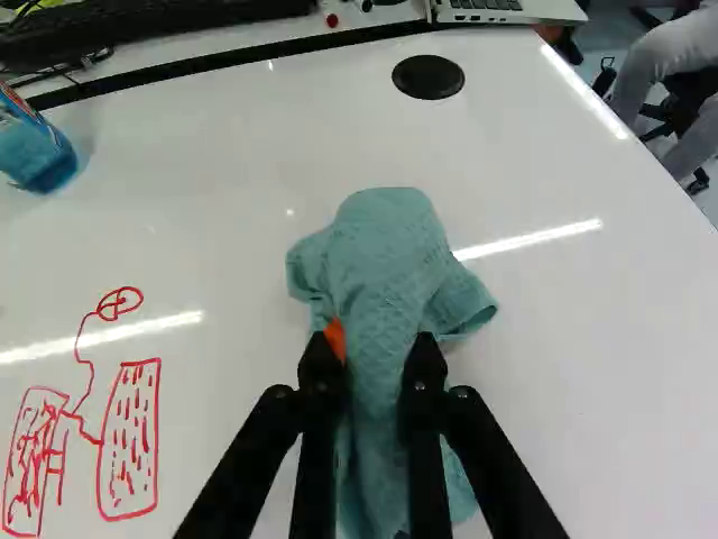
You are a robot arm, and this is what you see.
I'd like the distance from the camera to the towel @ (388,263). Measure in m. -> 0.131 m from the camera.
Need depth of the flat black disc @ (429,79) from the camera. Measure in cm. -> Approximately 33.1 cm.
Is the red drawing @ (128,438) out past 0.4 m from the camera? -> nope
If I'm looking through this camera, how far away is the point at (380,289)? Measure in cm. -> 12.6 cm.
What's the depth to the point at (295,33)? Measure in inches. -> Roughly 14.7 in.
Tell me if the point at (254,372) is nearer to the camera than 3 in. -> nope
